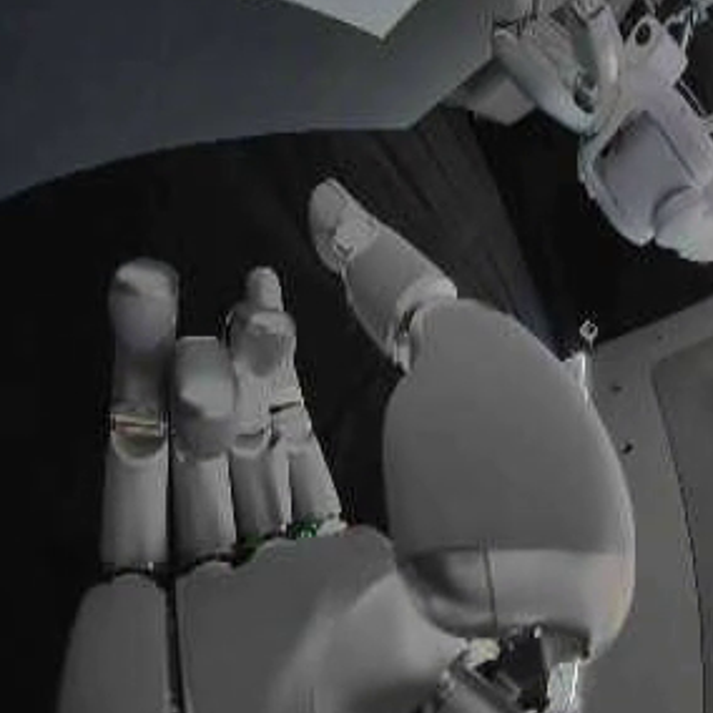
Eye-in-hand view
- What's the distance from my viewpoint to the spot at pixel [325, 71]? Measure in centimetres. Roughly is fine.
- That's 34 cm.
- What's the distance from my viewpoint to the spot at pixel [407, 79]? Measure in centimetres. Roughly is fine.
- Roughly 50 cm.
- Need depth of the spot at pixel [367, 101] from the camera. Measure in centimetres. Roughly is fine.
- It's about 50 cm away.
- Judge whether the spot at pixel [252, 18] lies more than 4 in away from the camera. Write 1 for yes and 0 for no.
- 1
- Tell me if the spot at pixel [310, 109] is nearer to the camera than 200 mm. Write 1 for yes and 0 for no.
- 0
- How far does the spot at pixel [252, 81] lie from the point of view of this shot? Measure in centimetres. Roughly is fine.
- 28 cm or so.
